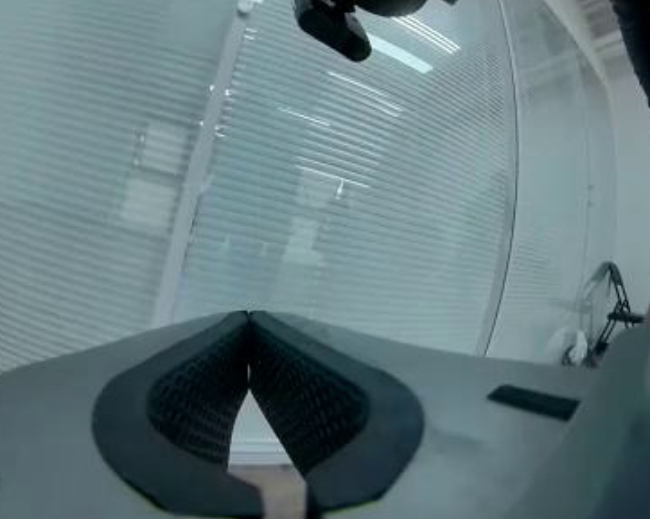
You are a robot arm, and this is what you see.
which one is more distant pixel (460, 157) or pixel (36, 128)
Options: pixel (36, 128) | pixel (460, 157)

pixel (460, 157)

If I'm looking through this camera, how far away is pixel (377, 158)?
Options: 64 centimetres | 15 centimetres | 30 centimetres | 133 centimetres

64 centimetres

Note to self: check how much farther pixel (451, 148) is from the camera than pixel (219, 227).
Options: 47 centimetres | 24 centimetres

24 centimetres

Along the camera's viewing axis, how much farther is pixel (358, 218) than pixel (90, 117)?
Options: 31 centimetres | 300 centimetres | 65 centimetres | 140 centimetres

31 centimetres

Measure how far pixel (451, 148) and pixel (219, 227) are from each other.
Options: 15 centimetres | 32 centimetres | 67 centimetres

67 centimetres

